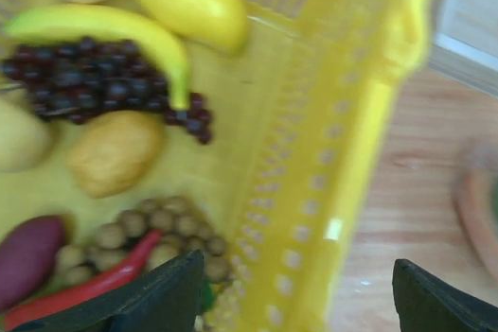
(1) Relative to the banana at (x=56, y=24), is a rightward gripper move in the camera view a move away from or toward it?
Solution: away from
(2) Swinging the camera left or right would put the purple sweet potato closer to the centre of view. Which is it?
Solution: left
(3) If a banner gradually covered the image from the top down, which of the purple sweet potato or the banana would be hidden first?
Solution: the banana
